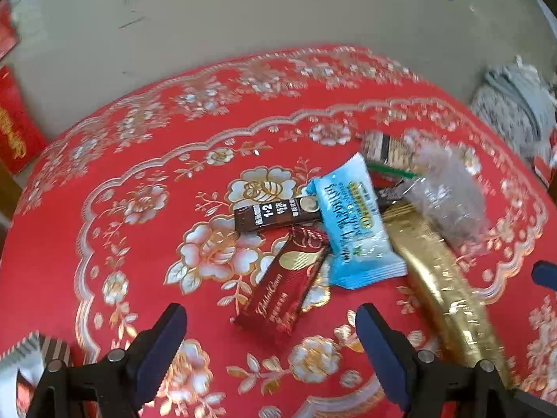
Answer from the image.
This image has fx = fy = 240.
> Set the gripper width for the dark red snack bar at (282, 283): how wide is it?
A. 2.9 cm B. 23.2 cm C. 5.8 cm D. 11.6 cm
A
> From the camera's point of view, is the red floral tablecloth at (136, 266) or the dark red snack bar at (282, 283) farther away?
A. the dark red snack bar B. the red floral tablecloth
B
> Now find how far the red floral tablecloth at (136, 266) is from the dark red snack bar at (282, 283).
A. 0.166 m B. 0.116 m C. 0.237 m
B
